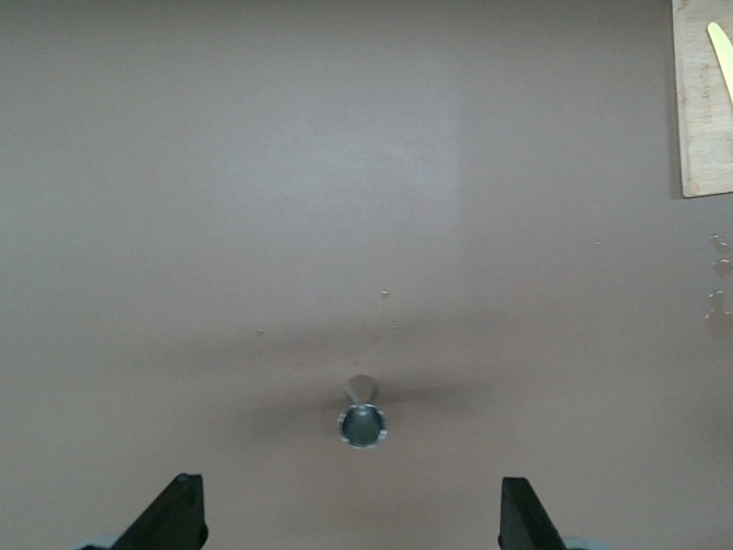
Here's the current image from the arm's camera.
Work out how far point 731,361 is from the camera's viewpoint.
(A) 13.4 inches (B) 25.0 inches (C) 46.7 inches
Answer:
B
20 inches: is point 324,395 farther than that from the camera?
(A) No (B) Yes
Answer:
B
Depth of point 220,123 from the viewer?
(A) 23.1 inches (B) 12.7 inches
Answer:
A
How far is point 361,458 from where the picture was taken?
(A) 12.5 inches (B) 24.8 inches
Answer:
B
How far is point 413,381 to point 143,93?
(A) 4.1 inches (B) 11.0 inches (C) 6.7 inches (D) 18.0 inches
Answer:
D
What's the depth to point 443,413?
(A) 24.7 inches (B) 15.0 inches (C) 40.9 inches (D) 67.7 inches
Answer:
A
Estimate how far from the lens point 143,93 is.
(A) 33.9 inches (B) 22.8 inches
Answer:
B
